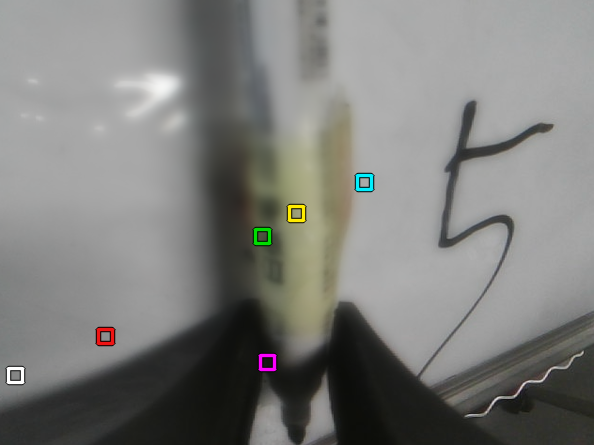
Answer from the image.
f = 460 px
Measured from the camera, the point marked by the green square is 7.9 centimetres away.
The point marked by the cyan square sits 11.8 centimetres from the camera.
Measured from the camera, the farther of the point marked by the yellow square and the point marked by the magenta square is the point marked by the magenta square.
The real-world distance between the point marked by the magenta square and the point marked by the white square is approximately 4.7 centimetres.
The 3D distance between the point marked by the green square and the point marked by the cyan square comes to 4.7 centimetres.
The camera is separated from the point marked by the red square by 9.4 centimetres.
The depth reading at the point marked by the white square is 8.8 centimetres.
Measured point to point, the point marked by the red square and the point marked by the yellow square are 4.9 centimetres apart.
